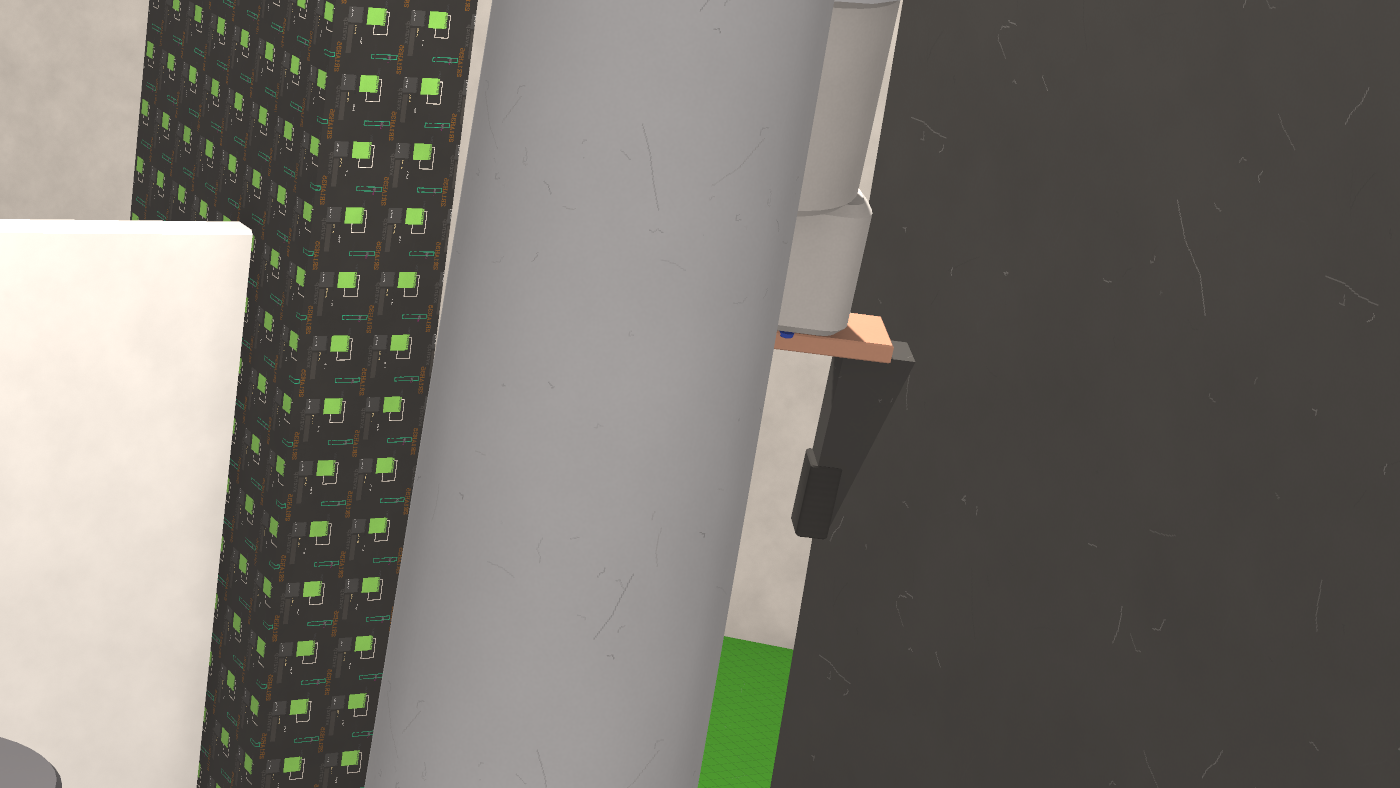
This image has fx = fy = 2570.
range delta the surface at <161, 173> minus the surface at <635, 173> - 2138 millimetres
the surface at <1273, 173> depth estimate - 949 millimetres
Euclidean distance the surface at <161, 173> to the surface at <90, 500> - 384 millimetres
camera depth of the surface at <433, 320> - 2425 millimetres
camera range to the surface at <1195, 513> - 988 millimetres
direct distance the surface at <1273, 173>–the surface at <635, 173> - 501 millimetres
